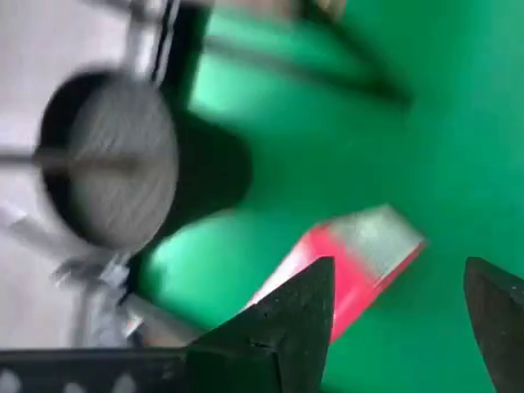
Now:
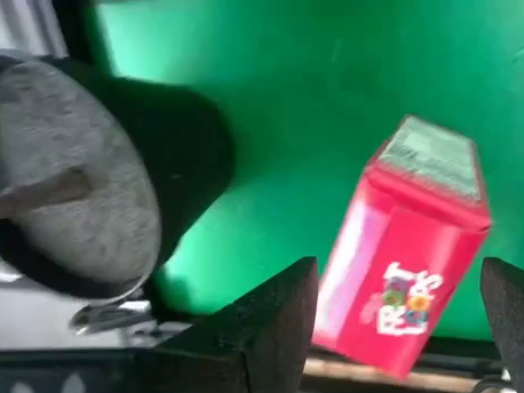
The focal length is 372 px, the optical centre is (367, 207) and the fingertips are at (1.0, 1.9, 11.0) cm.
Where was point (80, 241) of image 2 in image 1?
[107, 205]
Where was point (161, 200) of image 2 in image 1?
[178, 198]
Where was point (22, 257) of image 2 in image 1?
[64, 201]
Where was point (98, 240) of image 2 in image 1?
[120, 209]
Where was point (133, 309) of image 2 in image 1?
[113, 274]
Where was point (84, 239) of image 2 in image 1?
[111, 205]
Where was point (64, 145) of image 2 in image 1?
[132, 136]
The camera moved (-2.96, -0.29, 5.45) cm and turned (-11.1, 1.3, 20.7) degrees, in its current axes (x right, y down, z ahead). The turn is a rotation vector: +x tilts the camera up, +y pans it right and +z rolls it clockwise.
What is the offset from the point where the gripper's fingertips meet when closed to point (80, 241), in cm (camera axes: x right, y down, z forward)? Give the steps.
Same point in image 1: (107, 205)
Lens distortion: small
With the camera's turn undone = (107, 205) rotated by (11.1, -1.3, -20.7) degrees = (99, 229)
Shift in x = 99 - 80 = 19 px
Pixels from centre = 99 - 367 = -268 px
Depth = (focal length · move right - pixels from centre · move ahead) / shift = (372 · (-2.96) - (-268) · 5.45) / 19 = (-1101.12 - (-1460.6)) / 19 = 359.48 / 19 = 18.9 cm
Right of the camera ≈ -14.8 cm
Down from the camera ≈ 1.7 cm
Offset = (right, down, depth) - fingertips = (-14.8, 1.7, 18.9) - (1.0, 1.9, 11.0) = (-15.8, -0.2, 7.9) cm
Is that point where the fingertips would close? no
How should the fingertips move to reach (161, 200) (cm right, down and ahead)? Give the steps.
Same point in image 1: (178, 198)
Lens distortion: small
With the camera's turn undone = (178, 198) rotated by (11.1, -1.3, -20.7) degrees = (163, 197)
Shift in y = 197 - 200 = -3 px, too small to triangulate
Depth by eye ≈ 17.1 cm
Right of the camera = (x - centre x) · depth / focal length = (161 - 367) · 17.1 / 372 = -9.5 cm
Down from the camera = (y - centre y) · depth / focal length = (200 - 207) · 17.1 / 372 = -0.3 cm
Offset = (right, down, depth) - fingertips = (-9.5, -0.3, 17.1) - (1.0, 1.9, 11.0) = (-10.5, -2.2, 6.1) cm
Is that point where the fingertips would close? no
